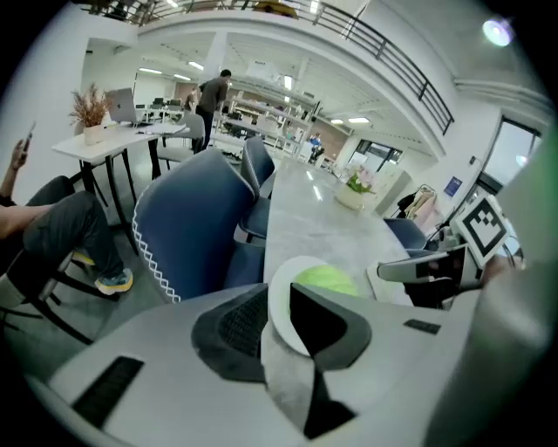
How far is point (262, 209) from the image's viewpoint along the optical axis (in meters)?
0.88

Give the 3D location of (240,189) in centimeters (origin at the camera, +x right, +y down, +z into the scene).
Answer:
(-11.9, -10.6, 40.4)

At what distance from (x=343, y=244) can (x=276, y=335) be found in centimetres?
28.1

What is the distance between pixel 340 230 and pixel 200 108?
2327 millimetres

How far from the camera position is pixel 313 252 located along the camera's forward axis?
274 mm

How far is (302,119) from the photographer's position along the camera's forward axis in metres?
2.07

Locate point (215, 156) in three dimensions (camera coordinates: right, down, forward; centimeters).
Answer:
(-15.1, -16.1, 28.7)

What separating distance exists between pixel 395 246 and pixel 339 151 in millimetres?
6630

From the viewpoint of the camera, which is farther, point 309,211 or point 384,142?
point 384,142

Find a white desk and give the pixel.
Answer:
(113, 140)

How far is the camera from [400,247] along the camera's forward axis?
1.648 ft

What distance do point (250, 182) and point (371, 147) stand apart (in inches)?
248.08

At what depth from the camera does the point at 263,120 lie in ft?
6.53

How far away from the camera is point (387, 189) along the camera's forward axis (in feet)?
10.27

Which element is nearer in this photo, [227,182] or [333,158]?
[227,182]

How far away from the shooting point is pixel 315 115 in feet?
6.35

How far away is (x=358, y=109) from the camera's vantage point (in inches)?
113.24

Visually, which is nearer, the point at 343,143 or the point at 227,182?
the point at 227,182
